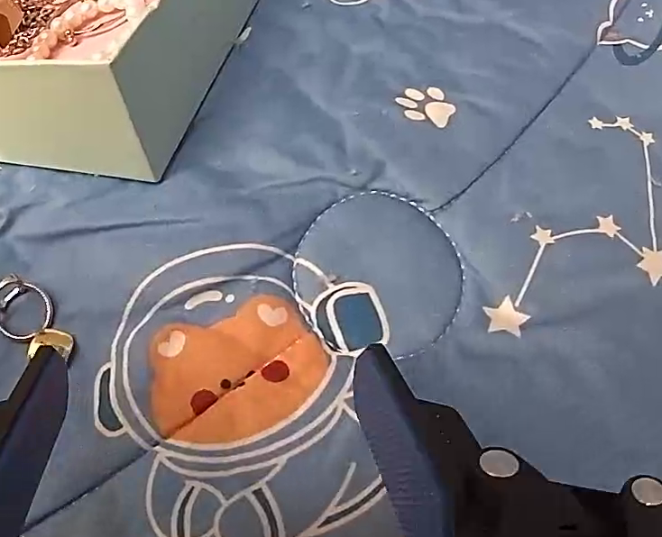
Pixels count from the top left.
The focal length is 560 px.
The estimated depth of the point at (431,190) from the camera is 175 mm.
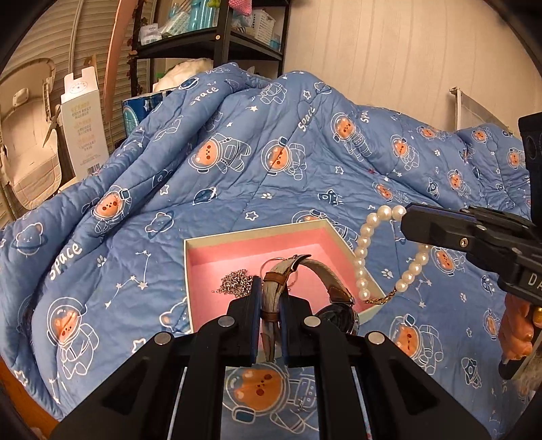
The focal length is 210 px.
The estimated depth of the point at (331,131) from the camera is 444 mm.
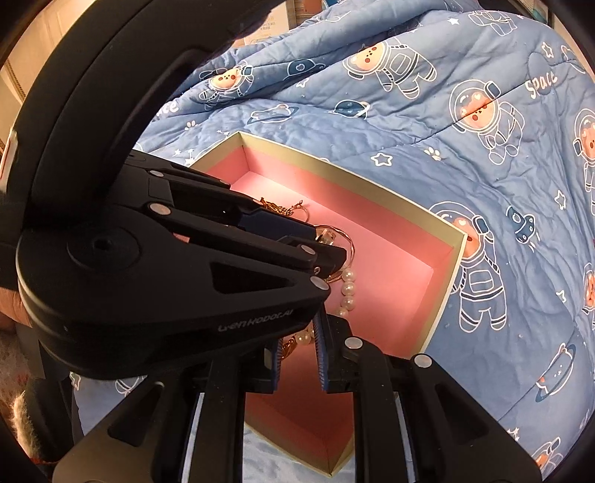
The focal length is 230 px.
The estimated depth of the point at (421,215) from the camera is 128 mm.
